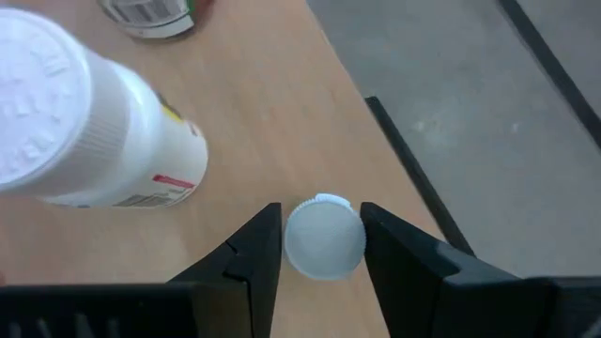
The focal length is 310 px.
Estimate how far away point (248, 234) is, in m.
0.079
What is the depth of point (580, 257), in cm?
110.5
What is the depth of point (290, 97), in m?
0.166
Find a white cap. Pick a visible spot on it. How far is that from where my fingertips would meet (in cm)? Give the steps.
Where the fingertips would meet: pixel (328, 218), depth: about 10.9 cm
White cap: pixel (63, 92), depth: about 6.9 cm
Ahead = object depth - fingertip depth = 6.9 - 10.9 = -4.0 cm
Right of the fingertips: about -6.5 cm
Down from the fingertips: about -3.5 cm
Straight-line distance = sqrt(ahead^2 + right^2 + down^2) = sqrt((-4.0)^2 + (-6.5)^2 + (-3.5)^2) = 8.4 cm
